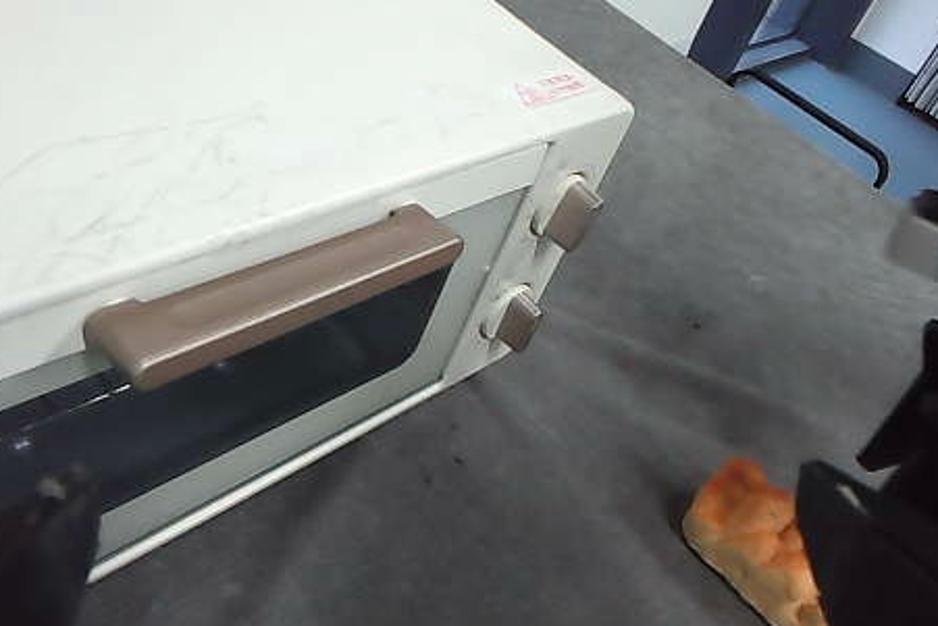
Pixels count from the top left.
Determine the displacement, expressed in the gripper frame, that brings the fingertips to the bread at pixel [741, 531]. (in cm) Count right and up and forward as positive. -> [15.2, -23.4, 31.4]
